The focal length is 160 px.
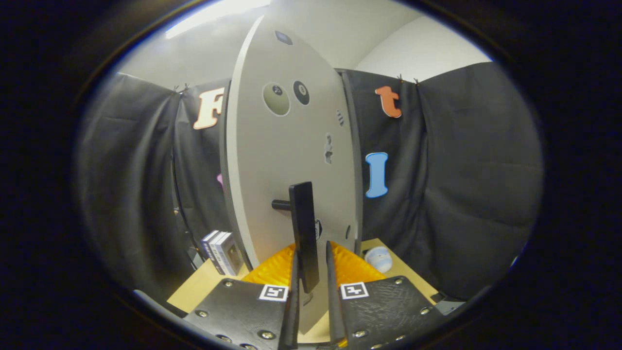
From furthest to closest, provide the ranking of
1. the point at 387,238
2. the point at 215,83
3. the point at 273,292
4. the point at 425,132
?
the point at 387,238 > the point at 425,132 > the point at 215,83 > the point at 273,292

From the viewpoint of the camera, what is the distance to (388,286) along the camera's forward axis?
6.0cm

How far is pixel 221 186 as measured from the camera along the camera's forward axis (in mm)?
798

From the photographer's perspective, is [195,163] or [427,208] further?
[427,208]

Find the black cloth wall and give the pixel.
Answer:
(461, 160)

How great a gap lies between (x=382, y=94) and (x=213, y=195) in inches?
50.52

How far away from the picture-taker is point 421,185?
37.08 inches

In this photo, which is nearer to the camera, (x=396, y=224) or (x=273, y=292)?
(x=273, y=292)

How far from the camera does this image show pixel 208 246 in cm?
54.4

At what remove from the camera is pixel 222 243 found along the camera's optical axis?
1.877 feet

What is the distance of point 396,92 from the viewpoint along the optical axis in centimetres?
83.4

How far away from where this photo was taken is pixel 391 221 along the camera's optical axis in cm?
98.6

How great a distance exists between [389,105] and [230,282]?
44.97 inches

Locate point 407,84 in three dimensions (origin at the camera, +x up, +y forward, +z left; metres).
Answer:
(0.838, 0.823, -0.702)

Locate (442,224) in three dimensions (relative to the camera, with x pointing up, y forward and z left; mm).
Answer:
(-336, 785, -868)

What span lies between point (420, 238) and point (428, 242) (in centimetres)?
9.4

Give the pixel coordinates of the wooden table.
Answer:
(194, 287)

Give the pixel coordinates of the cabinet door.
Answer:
(272, 160)

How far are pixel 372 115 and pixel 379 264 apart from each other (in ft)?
3.09

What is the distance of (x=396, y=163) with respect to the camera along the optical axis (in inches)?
36.33
